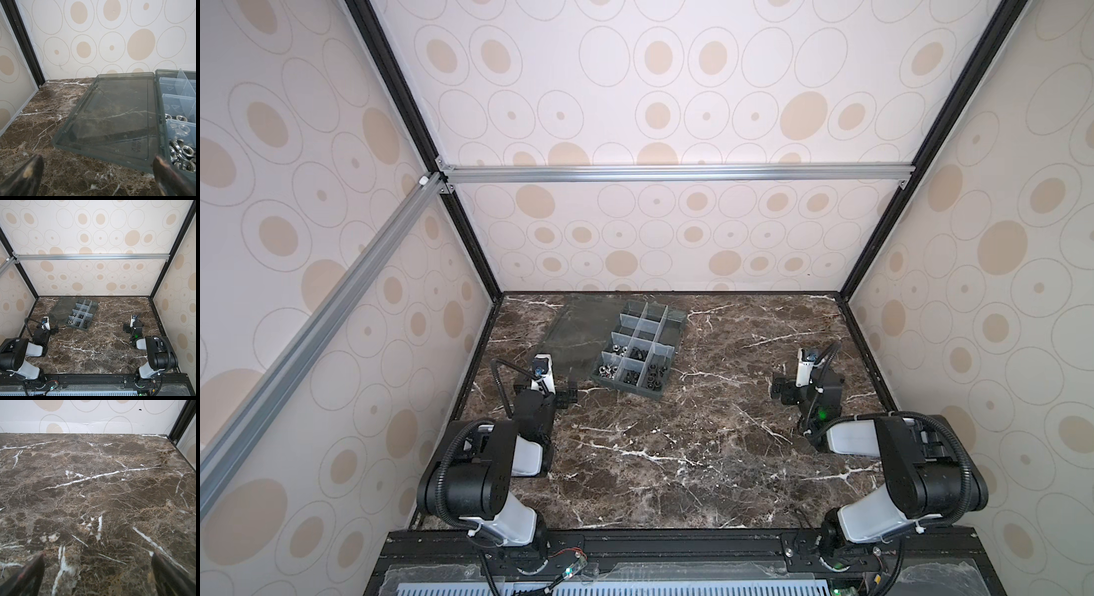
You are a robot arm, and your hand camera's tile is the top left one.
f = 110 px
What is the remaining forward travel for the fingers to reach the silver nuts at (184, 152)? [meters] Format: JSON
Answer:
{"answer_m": 0.068}
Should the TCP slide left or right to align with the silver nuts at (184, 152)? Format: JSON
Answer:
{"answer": "right"}
